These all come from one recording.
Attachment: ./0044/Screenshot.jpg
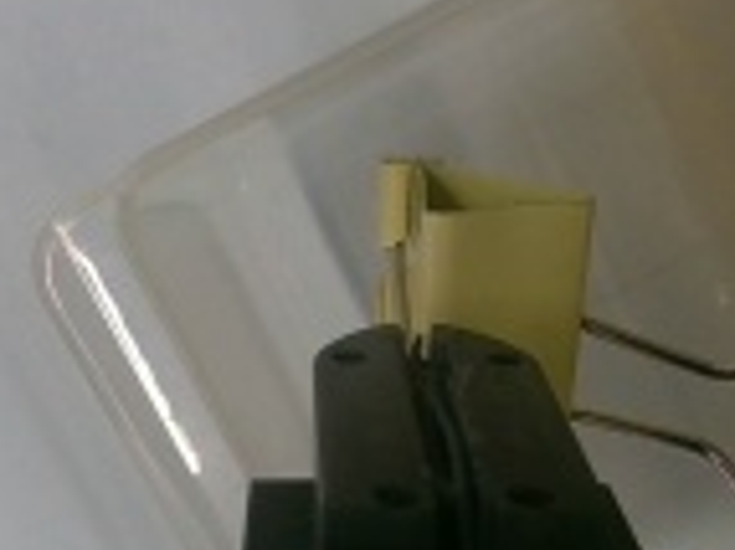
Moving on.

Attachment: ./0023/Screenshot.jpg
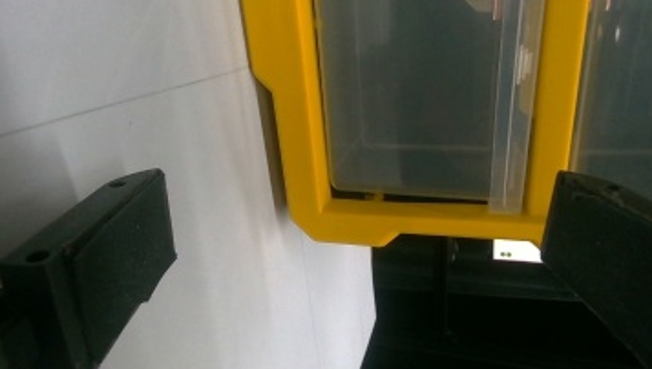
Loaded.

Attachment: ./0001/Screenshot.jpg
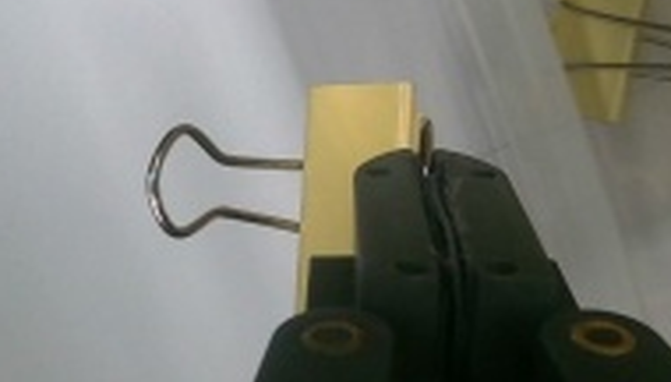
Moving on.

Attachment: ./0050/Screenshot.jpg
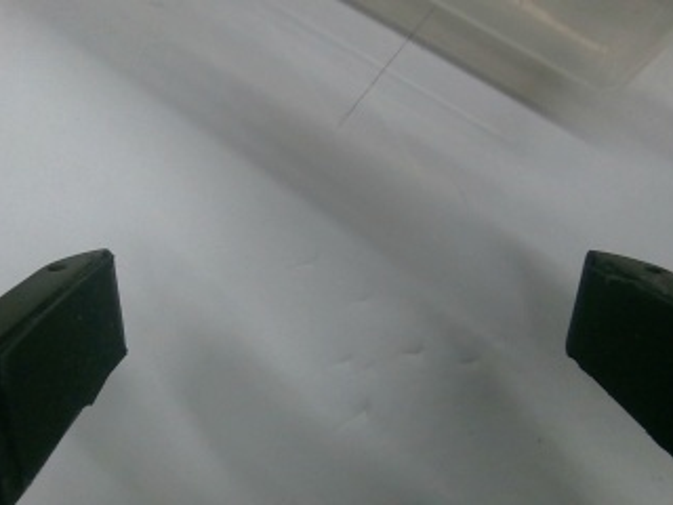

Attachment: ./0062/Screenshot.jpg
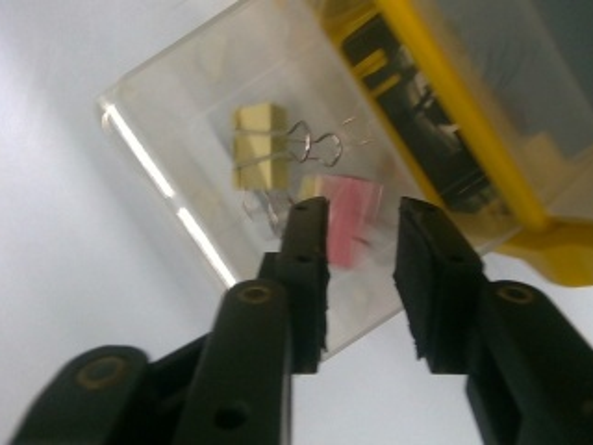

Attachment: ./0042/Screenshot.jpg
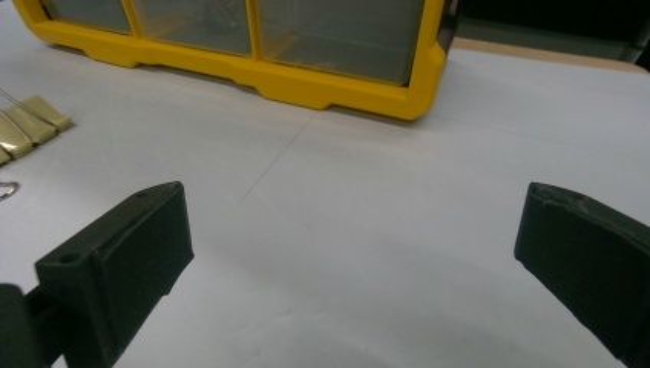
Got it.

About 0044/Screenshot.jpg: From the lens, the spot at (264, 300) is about 21.2 centimeters away.
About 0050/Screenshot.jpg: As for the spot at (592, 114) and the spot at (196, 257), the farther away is the spot at (592, 114).
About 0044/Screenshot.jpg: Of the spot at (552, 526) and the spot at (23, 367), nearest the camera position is the spot at (552, 526).
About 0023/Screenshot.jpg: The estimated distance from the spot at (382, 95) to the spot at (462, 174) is 4.5 centimeters.
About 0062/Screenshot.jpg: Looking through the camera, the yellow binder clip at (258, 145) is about 19.9 centimeters away.
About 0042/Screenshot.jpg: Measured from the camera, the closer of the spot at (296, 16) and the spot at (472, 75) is the spot at (296, 16).
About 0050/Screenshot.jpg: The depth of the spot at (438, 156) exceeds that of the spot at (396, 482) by 3.0 centimeters.
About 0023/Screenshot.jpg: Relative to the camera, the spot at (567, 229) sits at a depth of 8.6 centimeters.
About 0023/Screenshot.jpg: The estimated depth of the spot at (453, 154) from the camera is 15.8 centimeters.
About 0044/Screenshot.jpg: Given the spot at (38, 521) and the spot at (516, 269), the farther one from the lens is the spot at (38, 521).
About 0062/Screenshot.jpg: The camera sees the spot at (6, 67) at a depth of 23.5 centimeters.
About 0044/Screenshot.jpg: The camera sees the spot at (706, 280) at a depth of 21.4 centimeters.
